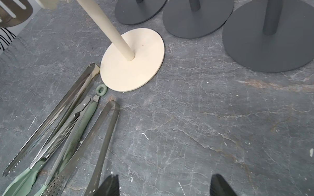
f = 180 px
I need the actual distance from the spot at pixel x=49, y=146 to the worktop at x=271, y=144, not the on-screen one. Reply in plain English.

As the crow flies, the spot at pixel x=49, y=146 to the worktop at x=271, y=144 is 13.2 in.

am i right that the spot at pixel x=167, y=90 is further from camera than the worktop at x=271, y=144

Yep

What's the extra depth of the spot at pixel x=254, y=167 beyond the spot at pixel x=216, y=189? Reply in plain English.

Measured from the camera, the spot at pixel x=254, y=167 sits behind the spot at pixel x=216, y=189 by 4.8 in.

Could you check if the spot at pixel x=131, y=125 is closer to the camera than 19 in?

Yep

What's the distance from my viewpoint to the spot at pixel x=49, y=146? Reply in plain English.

Looking through the camera, the spot at pixel x=49, y=146 is about 12.3 in away.

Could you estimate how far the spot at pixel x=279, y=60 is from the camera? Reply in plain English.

From the lens, the spot at pixel x=279, y=60 is about 9.4 in away.

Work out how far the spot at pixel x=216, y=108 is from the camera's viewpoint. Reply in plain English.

From where the picture was taken, the spot at pixel x=216, y=108 is about 9.8 in away.

